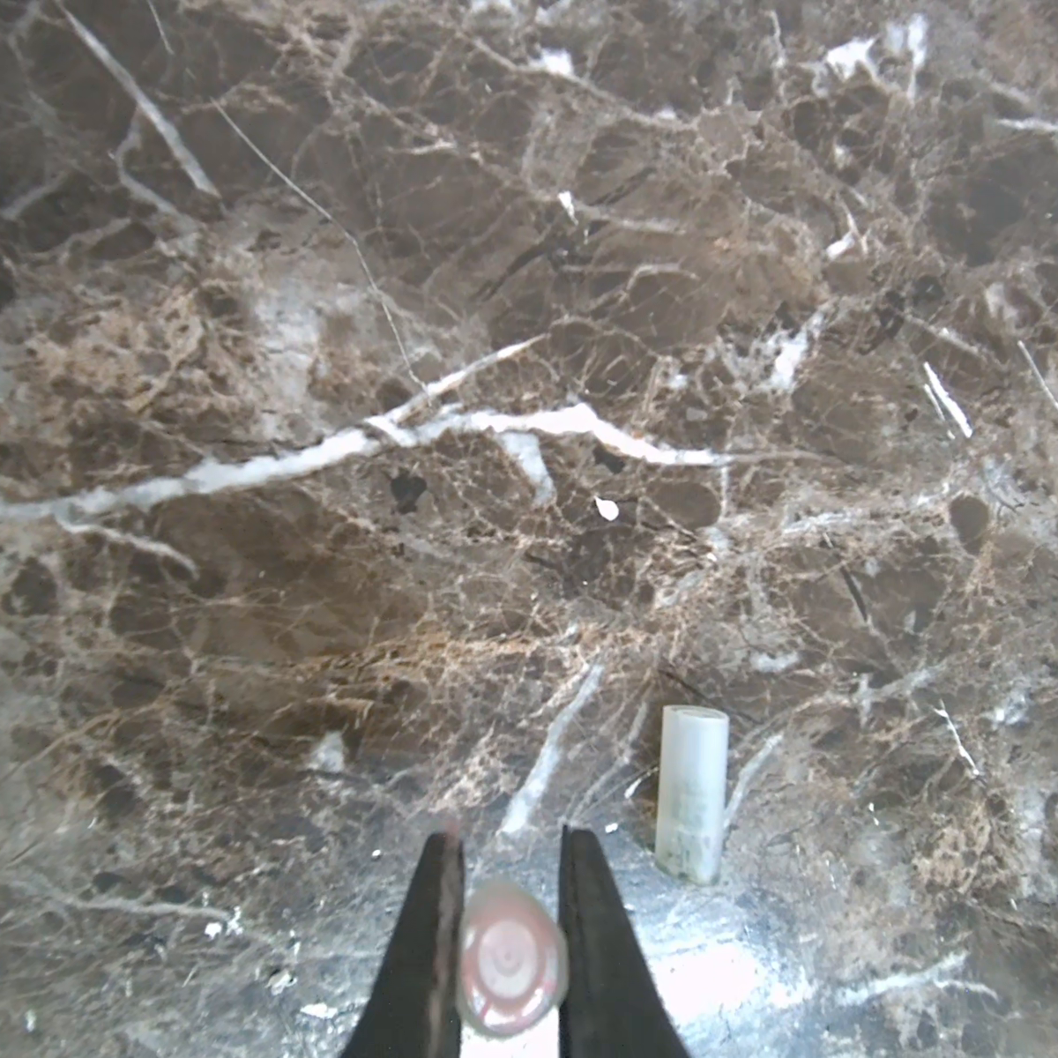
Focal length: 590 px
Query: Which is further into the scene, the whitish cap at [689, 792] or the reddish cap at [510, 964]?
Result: the whitish cap
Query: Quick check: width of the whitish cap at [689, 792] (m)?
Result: around 0.016m
